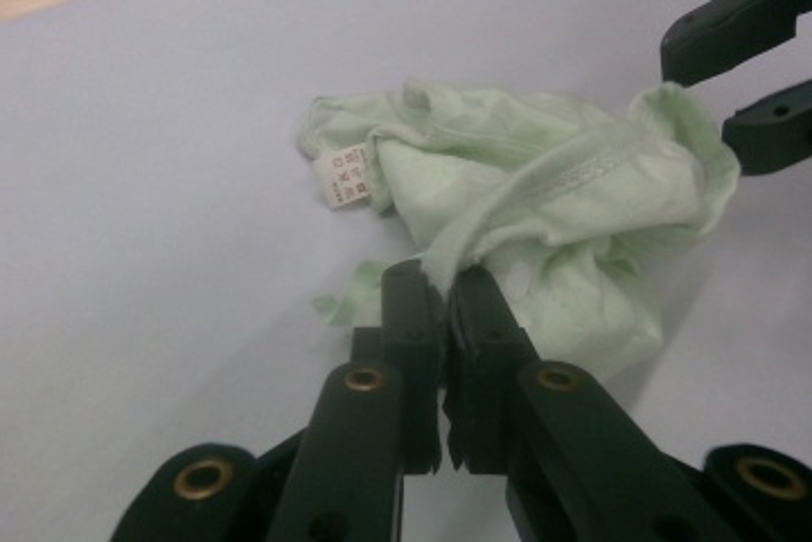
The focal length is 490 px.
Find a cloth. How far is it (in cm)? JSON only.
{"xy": [540, 188], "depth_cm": 11.4}
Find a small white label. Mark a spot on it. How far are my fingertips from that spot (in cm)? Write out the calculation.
Where the fingertips would meet: pixel (428, 303), depth ≈ 11.4 cm
Small white label: pixel (341, 165), depth ≈ 19.8 cm
Forward = object depth - fingertip depth = 19.8 - 11.4 = 8.4 cm
Right of the fingertips ≈ -2.8 cm
Down from the fingertips ≈ -5.0 cm
Total distance = √(forward² + right² + down²) = √(8.4² + (-2.8)² + (-5.0)²) = 10.2 cm
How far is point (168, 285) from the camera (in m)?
0.173
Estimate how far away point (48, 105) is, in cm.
23.1
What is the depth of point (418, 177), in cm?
16.4
